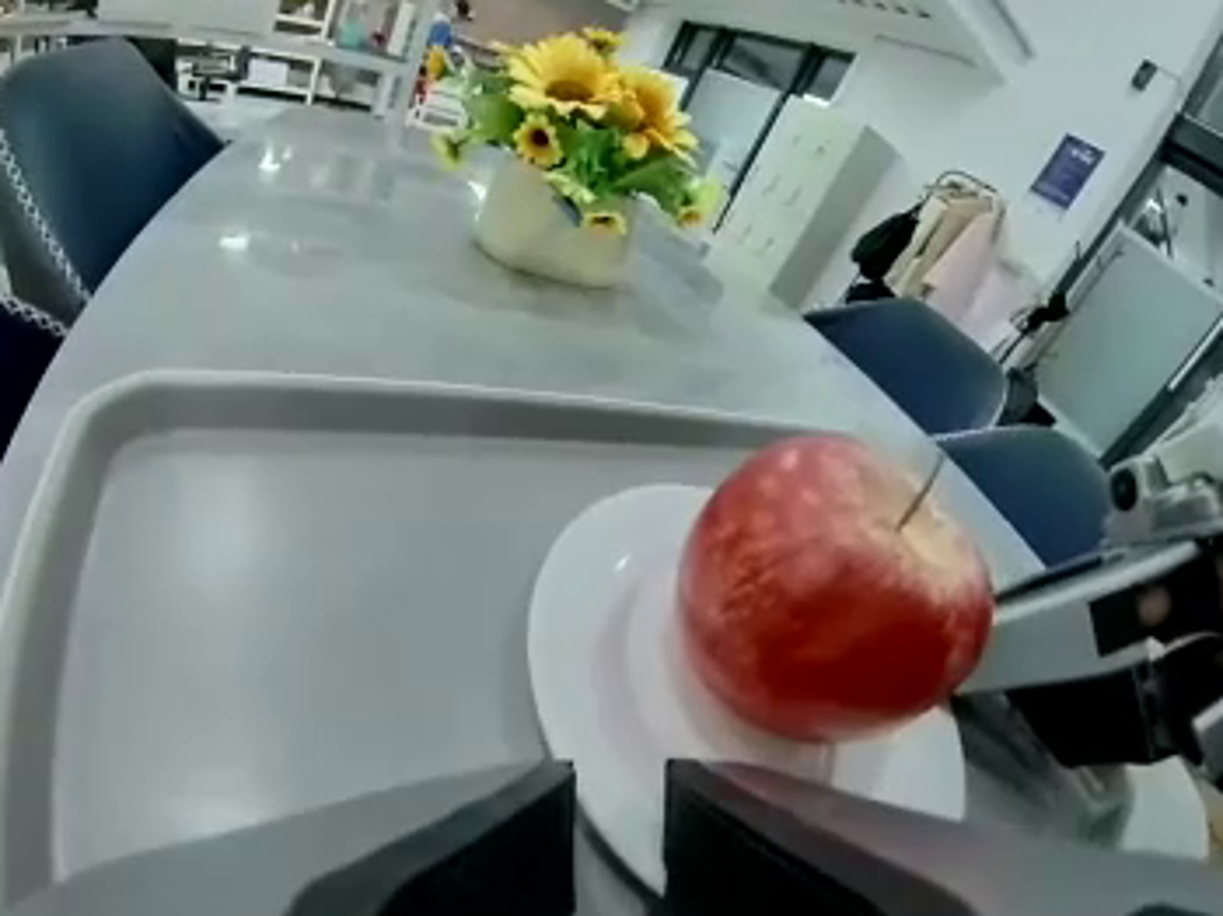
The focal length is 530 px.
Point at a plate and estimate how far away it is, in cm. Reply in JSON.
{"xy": [620, 704], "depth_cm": 13.1}
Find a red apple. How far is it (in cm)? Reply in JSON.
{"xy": [829, 617], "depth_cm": 10.1}
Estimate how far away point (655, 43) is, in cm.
469.2
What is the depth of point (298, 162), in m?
0.416
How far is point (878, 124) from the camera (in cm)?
317.0
